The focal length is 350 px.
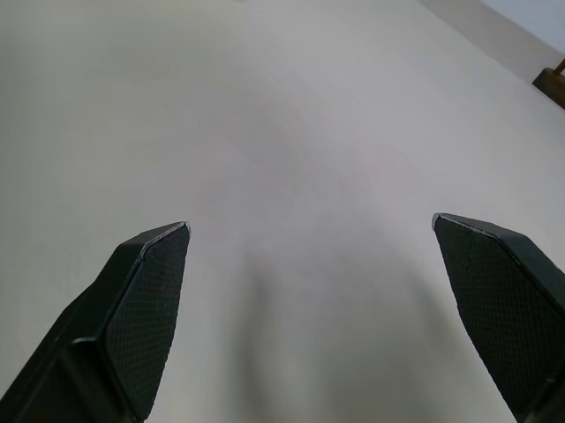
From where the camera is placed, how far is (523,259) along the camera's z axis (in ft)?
0.218

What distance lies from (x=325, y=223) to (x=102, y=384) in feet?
0.480

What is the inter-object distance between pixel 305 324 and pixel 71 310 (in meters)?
0.111

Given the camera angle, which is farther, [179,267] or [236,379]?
[236,379]

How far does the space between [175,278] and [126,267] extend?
0.023 metres

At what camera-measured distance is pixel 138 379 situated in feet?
0.216

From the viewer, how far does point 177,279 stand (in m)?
0.091

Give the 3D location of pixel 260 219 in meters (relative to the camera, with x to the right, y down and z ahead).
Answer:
(-0.009, 0.005, 0.188)

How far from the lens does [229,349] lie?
5.56 inches

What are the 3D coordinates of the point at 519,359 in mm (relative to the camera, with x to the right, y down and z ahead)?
(46, 29, 66)

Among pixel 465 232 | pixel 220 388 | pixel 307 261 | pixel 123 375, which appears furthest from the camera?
pixel 307 261

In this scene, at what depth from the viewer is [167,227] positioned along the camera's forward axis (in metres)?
0.093

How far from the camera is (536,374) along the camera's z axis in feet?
0.203

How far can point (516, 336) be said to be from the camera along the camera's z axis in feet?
0.220

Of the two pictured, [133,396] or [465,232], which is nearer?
[133,396]

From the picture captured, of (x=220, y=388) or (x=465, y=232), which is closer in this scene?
(x=465, y=232)

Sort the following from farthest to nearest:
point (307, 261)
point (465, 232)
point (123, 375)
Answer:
point (307, 261) → point (465, 232) → point (123, 375)

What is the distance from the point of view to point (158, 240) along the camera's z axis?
8.0cm

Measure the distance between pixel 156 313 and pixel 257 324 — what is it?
0.268 feet

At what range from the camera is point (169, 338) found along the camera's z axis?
8.2cm

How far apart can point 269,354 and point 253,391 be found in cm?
1.6

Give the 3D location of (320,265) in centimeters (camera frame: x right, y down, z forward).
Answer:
(2.1, 2.7, 17.4)

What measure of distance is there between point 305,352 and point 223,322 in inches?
1.43
